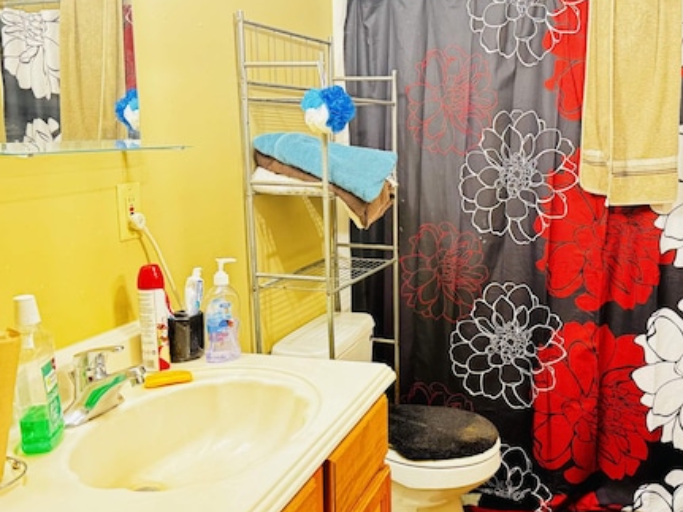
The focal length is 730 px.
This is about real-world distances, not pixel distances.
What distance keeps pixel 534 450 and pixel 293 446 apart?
5.33 ft

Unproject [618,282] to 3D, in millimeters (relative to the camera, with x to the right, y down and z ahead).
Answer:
(933, 91, 2377)

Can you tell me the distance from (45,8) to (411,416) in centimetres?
154

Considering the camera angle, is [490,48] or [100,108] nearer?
[100,108]

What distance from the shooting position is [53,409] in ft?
3.90

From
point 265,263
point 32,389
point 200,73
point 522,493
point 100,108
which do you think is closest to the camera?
point 32,389

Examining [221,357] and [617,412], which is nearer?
[221,357]

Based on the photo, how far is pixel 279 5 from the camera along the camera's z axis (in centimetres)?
216

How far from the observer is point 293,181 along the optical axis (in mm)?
1956

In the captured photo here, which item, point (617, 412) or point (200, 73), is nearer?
point (200, 73)

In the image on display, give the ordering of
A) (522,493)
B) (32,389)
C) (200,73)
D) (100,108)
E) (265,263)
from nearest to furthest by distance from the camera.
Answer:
(32,389)
(100,108)
(200,73)
(265,263)
(522,493)

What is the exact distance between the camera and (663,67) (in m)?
2.17

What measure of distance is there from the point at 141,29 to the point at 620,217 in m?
1.57

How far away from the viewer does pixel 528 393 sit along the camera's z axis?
2521mm

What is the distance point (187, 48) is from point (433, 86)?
99 centimetres

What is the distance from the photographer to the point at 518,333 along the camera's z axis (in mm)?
2491

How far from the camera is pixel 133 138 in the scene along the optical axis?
1.54 m

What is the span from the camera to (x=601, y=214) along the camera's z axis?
2329 millimetres

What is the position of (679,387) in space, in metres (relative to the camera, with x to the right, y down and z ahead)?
(1.14, 0.44, 2.36)

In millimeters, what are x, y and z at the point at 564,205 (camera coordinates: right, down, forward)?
(743, -169, 2365)

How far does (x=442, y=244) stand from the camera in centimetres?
253

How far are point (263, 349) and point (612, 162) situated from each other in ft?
4.03

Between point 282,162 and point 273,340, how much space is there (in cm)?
54
